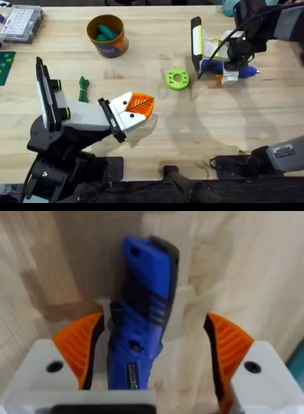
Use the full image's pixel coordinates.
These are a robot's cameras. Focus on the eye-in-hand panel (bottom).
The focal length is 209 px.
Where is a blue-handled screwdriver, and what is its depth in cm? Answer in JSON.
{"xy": [142, 305], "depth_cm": 16.1}
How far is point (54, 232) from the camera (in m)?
0.149
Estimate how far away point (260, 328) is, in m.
0.304
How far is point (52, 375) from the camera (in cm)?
9.9
